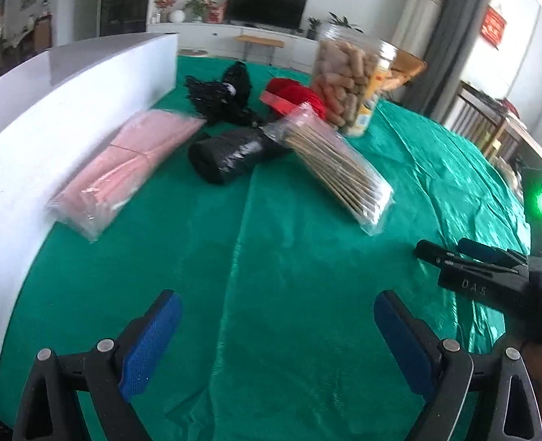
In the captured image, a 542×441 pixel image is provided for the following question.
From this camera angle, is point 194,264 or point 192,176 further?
point 192,176

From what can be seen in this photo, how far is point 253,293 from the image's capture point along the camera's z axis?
15.5 centimetres

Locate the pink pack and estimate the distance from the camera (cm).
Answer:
(128, 171), 17.2 cm

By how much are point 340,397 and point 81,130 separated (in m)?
0.283

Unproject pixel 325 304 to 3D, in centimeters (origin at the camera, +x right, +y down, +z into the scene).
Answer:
(3.6, 5.6, 15.8)

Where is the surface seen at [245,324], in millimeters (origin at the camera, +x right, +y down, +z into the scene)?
(-16, 62, 139)

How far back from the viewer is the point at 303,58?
226.1 cm

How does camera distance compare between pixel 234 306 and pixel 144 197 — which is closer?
pixel 234 306

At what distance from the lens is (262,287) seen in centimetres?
15.9

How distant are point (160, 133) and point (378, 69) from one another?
0.273 meters

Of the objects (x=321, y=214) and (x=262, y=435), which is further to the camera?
(x=321, y=214)

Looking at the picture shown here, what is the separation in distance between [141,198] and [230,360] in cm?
14.3

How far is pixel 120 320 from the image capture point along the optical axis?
12.2 cm

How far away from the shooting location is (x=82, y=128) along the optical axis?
16.4 centimetres

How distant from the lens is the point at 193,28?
2055 millimetres

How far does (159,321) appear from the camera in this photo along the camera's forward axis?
0.086m

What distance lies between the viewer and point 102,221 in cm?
15.1

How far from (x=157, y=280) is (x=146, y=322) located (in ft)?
0.234
